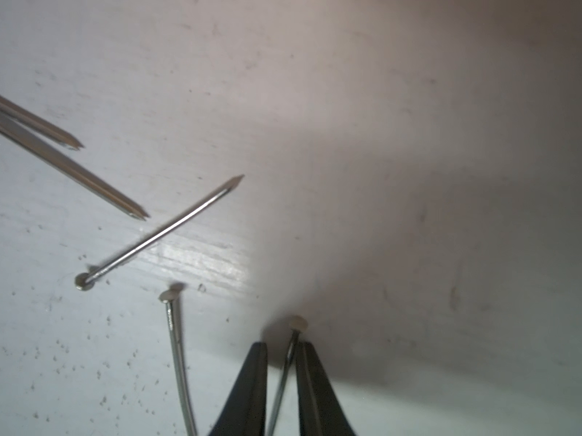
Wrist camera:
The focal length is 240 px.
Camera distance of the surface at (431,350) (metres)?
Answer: 0.090 metres.
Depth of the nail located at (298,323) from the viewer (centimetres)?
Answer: 9.0 centimetres.
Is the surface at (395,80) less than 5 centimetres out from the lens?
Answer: No.
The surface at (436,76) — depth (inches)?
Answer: 2.7 inches.
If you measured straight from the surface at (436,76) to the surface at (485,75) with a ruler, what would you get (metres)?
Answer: 0.012 metres.
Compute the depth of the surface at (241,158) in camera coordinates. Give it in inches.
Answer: 3.0 inches.
